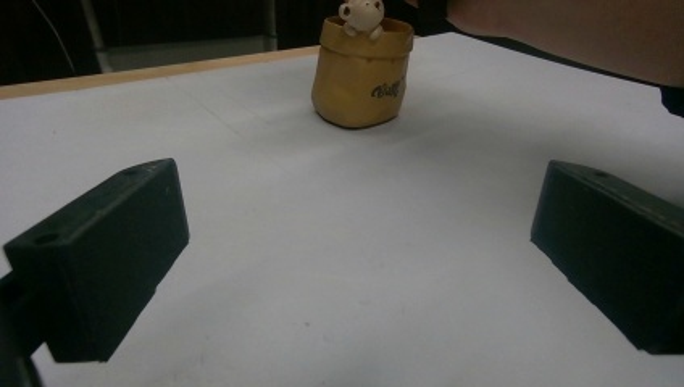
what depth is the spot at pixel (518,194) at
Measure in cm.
Around 24.4 centimetres
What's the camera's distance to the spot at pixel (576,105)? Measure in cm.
Around 40.3 centimetres
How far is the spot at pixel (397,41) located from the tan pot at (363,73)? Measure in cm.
Around 3.6 centimetres
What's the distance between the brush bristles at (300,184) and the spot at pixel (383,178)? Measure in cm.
Not found
